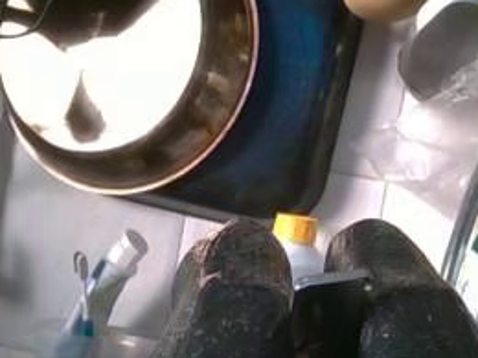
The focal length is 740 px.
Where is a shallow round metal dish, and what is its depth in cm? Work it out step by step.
Location: (122, 100)
Endpoints: (21, 141), (254, 8)
Size in pixels = √((254 − 21)² + (141 − 8)²) = 268 px
True size ≈ 25.1 cm
Distance from the camera = focal length × true size ÷ size in pixels = 740 × 25.1 ÷ 268 = 69.3 cm
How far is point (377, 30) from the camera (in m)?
0.72
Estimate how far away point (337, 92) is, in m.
0.69
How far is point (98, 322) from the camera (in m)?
0.69
